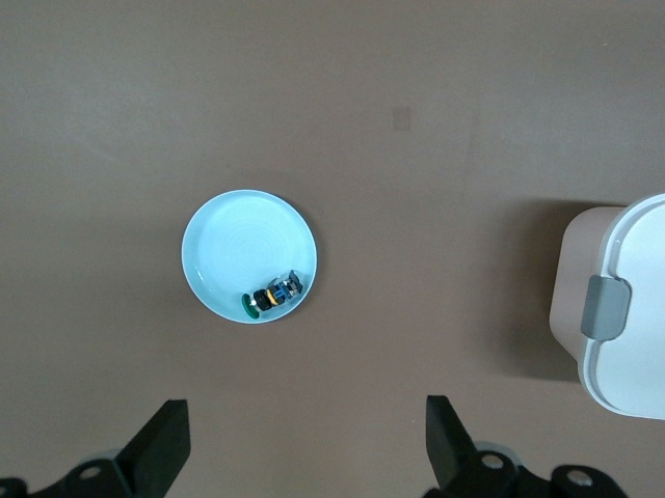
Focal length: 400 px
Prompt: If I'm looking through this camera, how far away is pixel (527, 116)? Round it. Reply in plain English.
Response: It's 0.51 m away.

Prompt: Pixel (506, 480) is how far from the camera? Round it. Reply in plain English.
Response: I'd estimate 0.10 m.

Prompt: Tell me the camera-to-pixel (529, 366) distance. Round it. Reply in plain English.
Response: About 0.58 m.

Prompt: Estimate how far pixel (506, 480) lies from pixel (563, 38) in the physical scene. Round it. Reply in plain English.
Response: 0.56 m or so.

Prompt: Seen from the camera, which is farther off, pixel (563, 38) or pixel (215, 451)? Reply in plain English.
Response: Pixel (215, 451) sits farther back.

